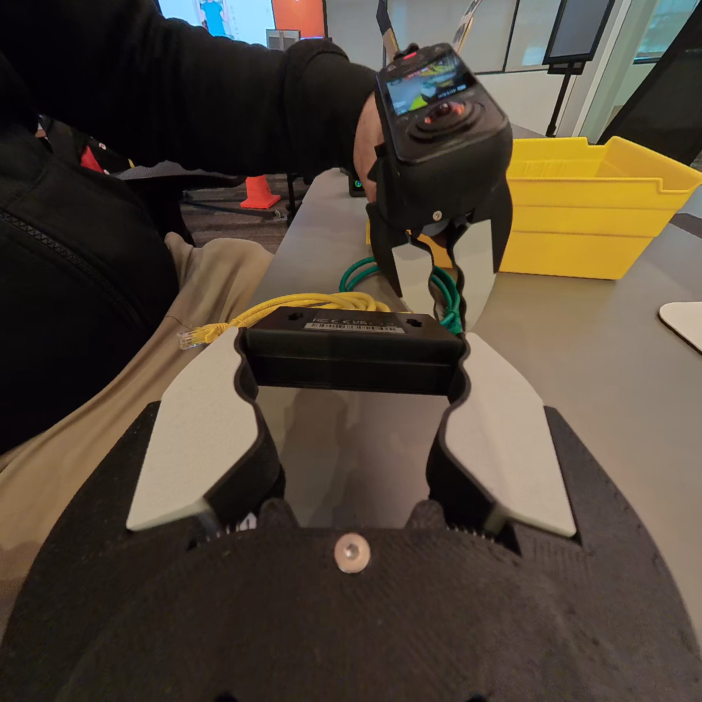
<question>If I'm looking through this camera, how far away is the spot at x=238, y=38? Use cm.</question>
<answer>271.3</answer>
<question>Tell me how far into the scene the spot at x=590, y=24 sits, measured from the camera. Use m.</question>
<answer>1.155</answer>
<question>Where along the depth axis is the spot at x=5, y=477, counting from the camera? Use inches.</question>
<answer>8.0</answer>
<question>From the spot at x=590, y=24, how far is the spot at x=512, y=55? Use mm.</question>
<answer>3652</answer>
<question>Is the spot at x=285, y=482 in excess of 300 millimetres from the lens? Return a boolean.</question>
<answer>false</answer>
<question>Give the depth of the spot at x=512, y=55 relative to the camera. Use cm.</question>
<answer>367.5</answer>
